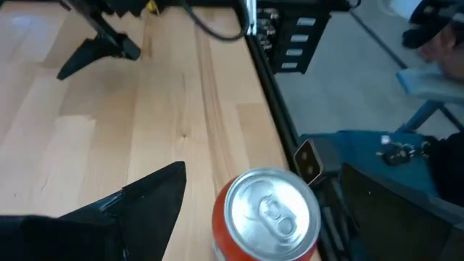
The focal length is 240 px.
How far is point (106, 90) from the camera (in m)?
0.336
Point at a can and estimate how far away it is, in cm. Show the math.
Location: (266, 212)
Edges: (212, 214), (320, 214)
Span in pixels = 320 - 212 = 108 px
True span ~ 6.1 cm
Depth = focal length * true span / span in pixels = 240 * 6.1 / 108 = 13.6 cm
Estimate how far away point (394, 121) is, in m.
1.520
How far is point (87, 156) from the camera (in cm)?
27.0
